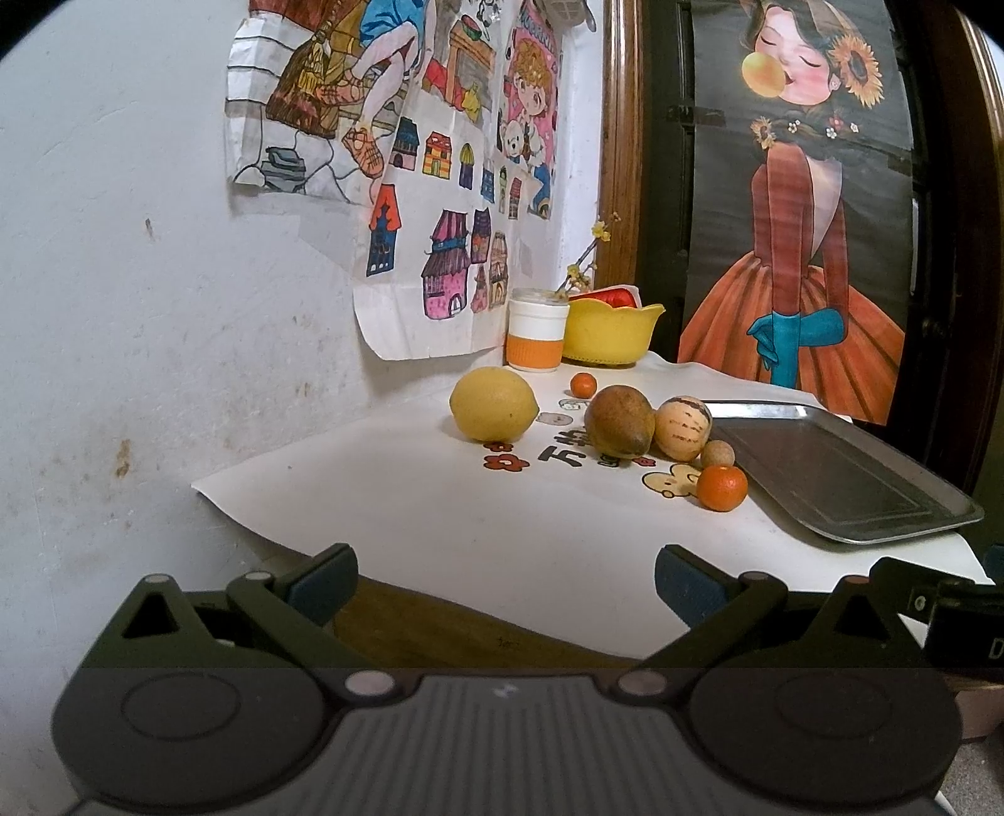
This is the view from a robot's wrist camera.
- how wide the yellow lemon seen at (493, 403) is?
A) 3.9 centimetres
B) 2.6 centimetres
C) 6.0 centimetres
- C
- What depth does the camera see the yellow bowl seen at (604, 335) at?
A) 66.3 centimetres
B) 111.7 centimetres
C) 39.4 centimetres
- A
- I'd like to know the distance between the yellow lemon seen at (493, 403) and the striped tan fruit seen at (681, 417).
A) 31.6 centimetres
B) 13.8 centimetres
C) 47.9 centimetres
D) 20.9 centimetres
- B
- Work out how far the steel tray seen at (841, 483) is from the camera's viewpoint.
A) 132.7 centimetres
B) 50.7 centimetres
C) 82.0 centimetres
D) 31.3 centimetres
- D
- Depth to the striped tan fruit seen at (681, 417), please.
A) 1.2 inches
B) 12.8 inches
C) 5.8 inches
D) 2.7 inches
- B
